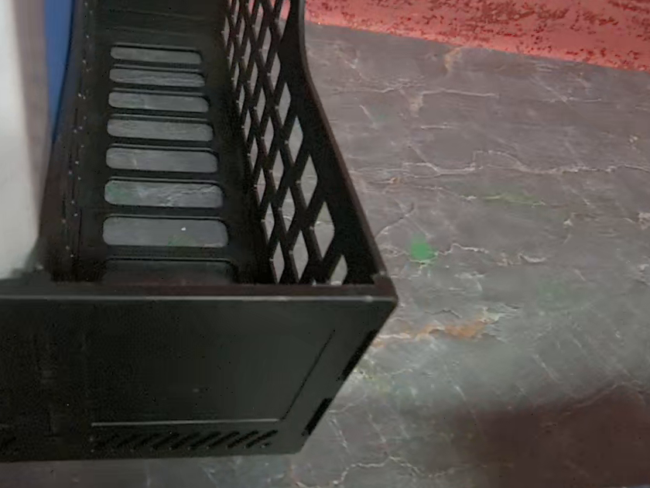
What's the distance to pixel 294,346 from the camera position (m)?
0.137
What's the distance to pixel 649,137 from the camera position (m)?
0.420
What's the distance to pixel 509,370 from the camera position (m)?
0.249
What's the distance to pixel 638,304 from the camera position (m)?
0.302
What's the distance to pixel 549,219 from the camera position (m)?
0.327
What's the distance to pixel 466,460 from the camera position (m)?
0.214
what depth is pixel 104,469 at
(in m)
0.164
